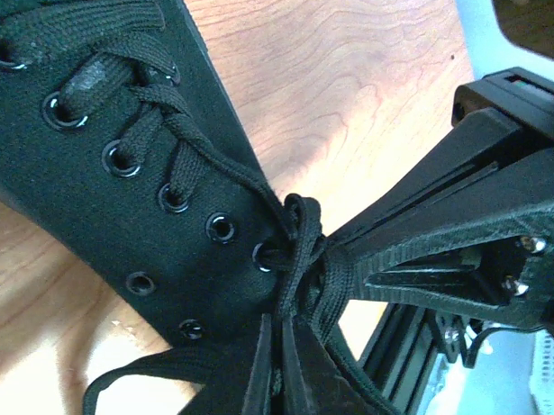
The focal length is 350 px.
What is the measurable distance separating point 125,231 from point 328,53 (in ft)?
0.654

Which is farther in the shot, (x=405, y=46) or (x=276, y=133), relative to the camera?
(x=405, y=46)

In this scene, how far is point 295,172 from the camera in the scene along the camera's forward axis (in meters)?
0.206

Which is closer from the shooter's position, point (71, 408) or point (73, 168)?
point (73, 168)

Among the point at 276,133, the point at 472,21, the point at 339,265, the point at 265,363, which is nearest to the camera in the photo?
the point at 265,363

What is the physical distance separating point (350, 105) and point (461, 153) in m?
0.153

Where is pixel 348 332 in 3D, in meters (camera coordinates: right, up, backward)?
(0.047, -0.082, -0.230)

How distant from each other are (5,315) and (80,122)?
0.221ft

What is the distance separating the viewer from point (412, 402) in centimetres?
28.4

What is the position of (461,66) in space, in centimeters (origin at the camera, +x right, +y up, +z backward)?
(23.8, 18.2, -45.3)

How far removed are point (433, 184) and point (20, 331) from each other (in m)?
0.138

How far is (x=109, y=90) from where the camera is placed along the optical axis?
86 mm

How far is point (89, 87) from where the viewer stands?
0.272 ft

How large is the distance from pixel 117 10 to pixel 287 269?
8.3 cm

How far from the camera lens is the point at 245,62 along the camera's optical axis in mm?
185

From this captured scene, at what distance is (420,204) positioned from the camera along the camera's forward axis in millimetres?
112

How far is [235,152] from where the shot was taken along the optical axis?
13.1 cm

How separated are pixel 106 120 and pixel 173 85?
2.9cm

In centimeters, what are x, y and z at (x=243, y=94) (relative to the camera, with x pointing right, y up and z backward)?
(-1.7, 5.9, -18.2)

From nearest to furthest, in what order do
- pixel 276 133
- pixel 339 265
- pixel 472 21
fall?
pixel 339 265
pixel 276 133
pixel 472 21

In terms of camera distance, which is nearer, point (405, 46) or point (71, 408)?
point (71, 408)

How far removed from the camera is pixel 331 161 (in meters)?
0.232

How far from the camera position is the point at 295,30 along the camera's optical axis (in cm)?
21.6
